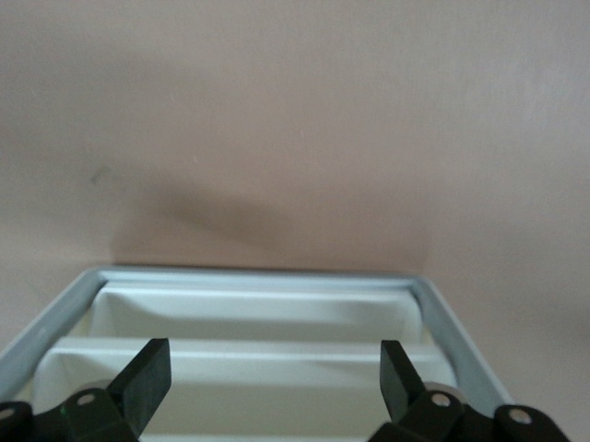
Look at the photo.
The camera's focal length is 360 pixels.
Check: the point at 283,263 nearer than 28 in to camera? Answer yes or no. yes
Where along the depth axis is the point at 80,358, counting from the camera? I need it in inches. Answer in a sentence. The depth of the point at 80,358 is 8.6 in.
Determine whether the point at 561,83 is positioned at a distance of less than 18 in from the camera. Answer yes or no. yes
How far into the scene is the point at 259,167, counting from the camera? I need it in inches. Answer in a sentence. From where the picture was taken, the point at 259,167 is about 10.5 in away.
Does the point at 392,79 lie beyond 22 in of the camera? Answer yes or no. no
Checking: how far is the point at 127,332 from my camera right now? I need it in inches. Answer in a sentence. The depth at the point at 127,332 is 11.4 in.
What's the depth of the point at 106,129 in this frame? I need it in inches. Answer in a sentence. In this image, the depth of the point at 106,129 is roughly 10.1 in.
